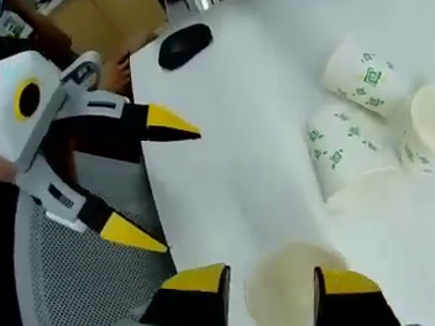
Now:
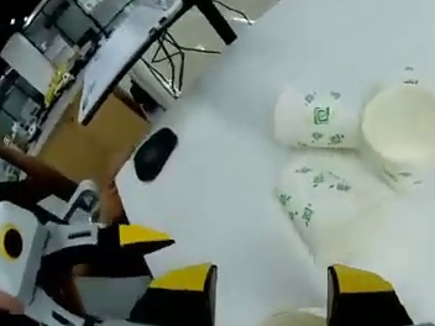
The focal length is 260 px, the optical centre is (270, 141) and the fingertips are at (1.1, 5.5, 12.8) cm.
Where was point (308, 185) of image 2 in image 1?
[343, 132]
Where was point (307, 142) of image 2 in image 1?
[347, 93]
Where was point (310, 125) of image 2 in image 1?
[359, 80]
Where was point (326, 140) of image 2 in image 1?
[366, 99]
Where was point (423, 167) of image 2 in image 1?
out of view
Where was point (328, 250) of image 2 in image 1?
[343, 195]
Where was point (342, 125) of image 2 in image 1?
[387, 93]
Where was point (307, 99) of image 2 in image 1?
[364, 56]
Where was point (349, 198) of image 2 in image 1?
[375, 158]
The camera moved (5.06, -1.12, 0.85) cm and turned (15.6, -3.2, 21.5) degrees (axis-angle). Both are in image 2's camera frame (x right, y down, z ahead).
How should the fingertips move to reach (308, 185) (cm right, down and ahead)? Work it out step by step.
Match in image 1: (343, 132)
Lens distortion: small
Corrected for the turn = (343, 132) rotated by (-15.6, 3.2, -21.5) degrees = (364, 172)
Shift in x = 364 - 308 = 56 px
Pixels from centre = 364 - 270 = 94 px
Depth = (focal length * move right - pixels from centre * move ahead) / shift = (260 * 5.06 - 94 * 0.85) / 56 = (1315.6 - 79.9) / 56 = 1235.7 / 56 = 22.1 cm
Right of the camera = (x - centre x) * depth / focal length = (308 - 270) * 22.1 / 260 = 3.2 cm
Down from the camera = (y - centre y) * depth / focal length = (185 - 141) * 22.1 / 260 = 3.7 cm
From the fingertips = (right, down, depth) - fingertips = (3.2, 3.7, 22.1) - (1.1, 5.5, 12.8) = (2.1, -1.8, 9.3) cm
Between the fingers? no
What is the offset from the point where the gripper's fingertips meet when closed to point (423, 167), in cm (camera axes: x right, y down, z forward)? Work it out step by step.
Match in image 1: out of view, so can't triangulate
Depth: about 16.6 cm
Right of the camera: about 11.2 cm
Down from the camera: about 1.9 cm
From the fingertips = (right, down, depth) - fingertips = (11.2, 1.9, 16.6) - (1.1, 5.5, 12.8) = (10.1, -3.6, 3.8) cm
Between the fingers? no
